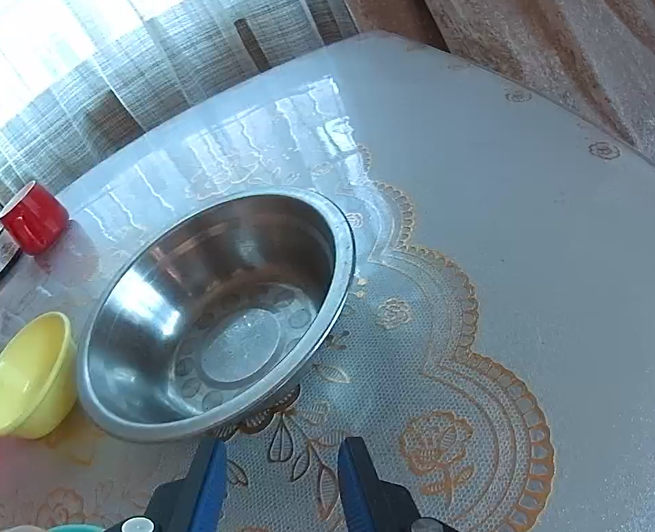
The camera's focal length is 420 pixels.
Where along the depth axis is the surface at x=274, y=114, counting from the camera?
Answer:
523 mm.
Tell me the distance from the viewpoint to the surface at x=318, y=416.
Answer:
206 mm.
Measure the straight-line distance from the surface at x=536, y=62 to the surface at x=319, y=268.
Answer:
725 mm.
I'd like to know which is nearer the camera: the surface at x=542, y=114 or the surface at x=349, y=480.
Answer:
The surface at x=349, y=480.
Distance from the surface at x=447, y=354 to the surface at x=318, y=416?
Answer:
74 mm.
